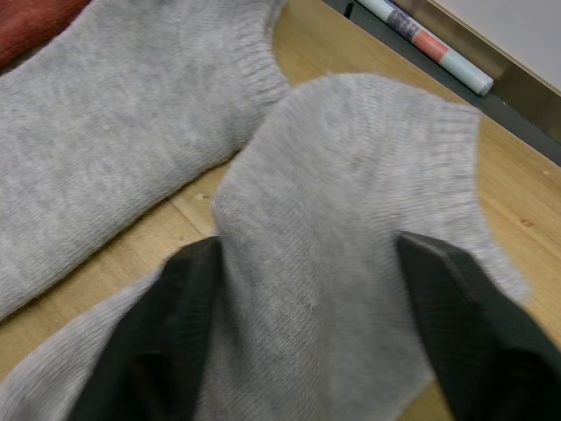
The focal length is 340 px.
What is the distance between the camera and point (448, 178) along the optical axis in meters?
0.11

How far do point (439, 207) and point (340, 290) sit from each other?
0.04 m

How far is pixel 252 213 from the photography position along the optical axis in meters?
0.10

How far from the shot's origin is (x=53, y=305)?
0.11 metres

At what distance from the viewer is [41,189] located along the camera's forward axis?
0.380 feet

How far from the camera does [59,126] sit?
0.13 meters

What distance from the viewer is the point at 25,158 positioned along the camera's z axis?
0.12m

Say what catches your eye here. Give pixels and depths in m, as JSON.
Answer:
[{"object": "grey sock", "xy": [351, 202], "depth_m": 0.107}]

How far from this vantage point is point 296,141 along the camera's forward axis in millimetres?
108

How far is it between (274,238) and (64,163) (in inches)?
3.27

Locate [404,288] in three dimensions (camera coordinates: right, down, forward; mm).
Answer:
(36, 23, 98)

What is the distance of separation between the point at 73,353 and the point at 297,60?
14.2cm

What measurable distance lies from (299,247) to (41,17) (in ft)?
0.50

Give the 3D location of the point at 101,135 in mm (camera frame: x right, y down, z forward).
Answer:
(-66, -26, 125)

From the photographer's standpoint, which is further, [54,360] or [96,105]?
[96,105]

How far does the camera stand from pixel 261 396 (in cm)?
8.4

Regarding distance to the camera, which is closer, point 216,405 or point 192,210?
point 216,405

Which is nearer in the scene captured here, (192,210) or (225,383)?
(225,383)
